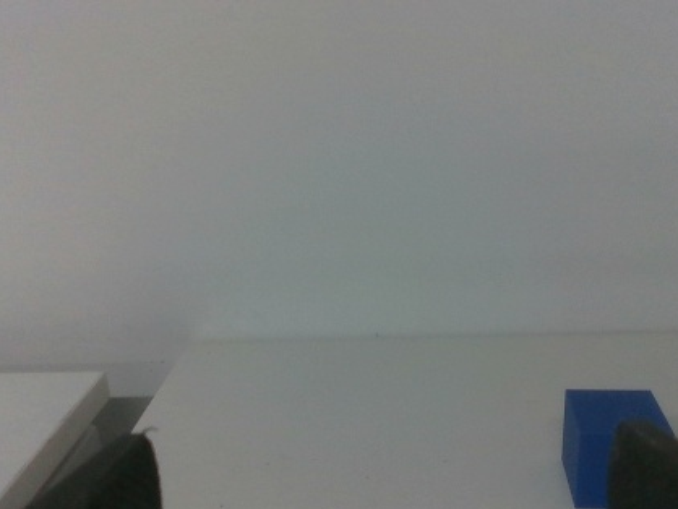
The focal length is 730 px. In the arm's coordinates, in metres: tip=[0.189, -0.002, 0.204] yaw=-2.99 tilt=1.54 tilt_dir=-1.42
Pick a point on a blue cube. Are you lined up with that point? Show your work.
Blue cube: at (599, 407)
Spot straight below the gripper: below the picture
Error right in the picture ≈ 0.134 m
Error up in the picture ≈ 0.273 m
Picture right, in the arm's axes = (cos(yaw), sin(yaw)) = (cos(-2.99), sin(-2.99)) = (-0.989, -0.151)
Picture up, in the arm's axes = (-sin(yaw), cos(yaw)) = (0.151, -0.989)
Move = error right * picture right + error up * picture up = 0.134 * (-0.989, -0.151) + 0.273 * (0.151, -0.989) = (-0.091, -0.290) m
Goal = tip + move = (0.189, -0.002) + (-0.091, -0.290) = (0.098, -0.292) m
Distance to move = sqrt((-0.091)^2 + (-0.290)^2) = 0.304 m
Lined up (within 0.02 m)? 0.304 >= 0.02, so no
